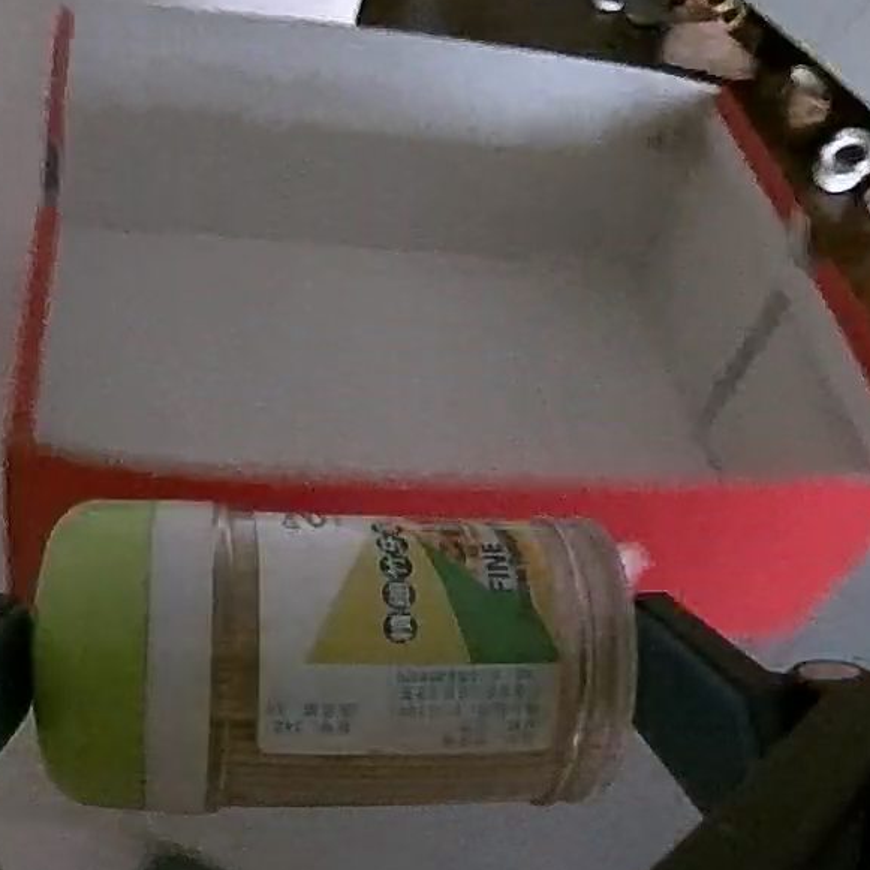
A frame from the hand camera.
Question: Which half of the photo would a careless crop have to discard to lose the jar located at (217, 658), right or left?
Answer: left

Question: If you cut the photo in half but wanted to keep the green lid, which half would you keep, right or left?
Answer: left

